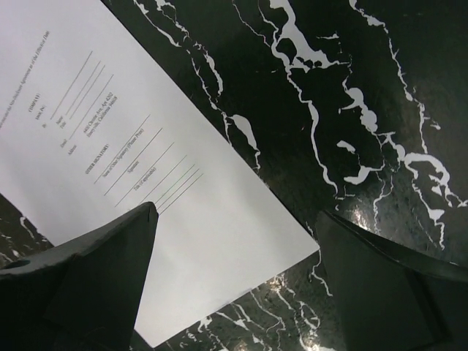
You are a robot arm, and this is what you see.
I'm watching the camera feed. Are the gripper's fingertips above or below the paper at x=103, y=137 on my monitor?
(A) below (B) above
(A)
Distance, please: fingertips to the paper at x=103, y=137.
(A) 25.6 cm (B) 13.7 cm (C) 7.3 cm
(B)
